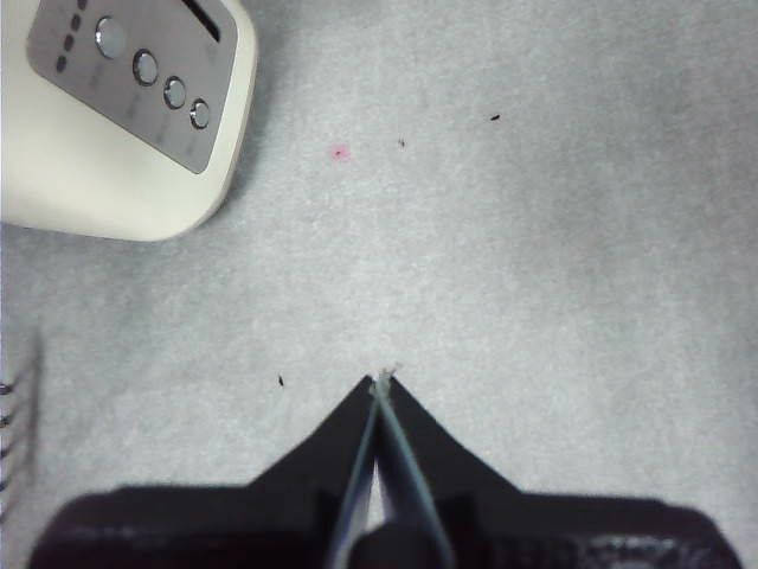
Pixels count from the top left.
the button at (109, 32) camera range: 19.1 centimeters.
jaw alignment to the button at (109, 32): Left 9.9 centimeters; up 8.7 centimeters.
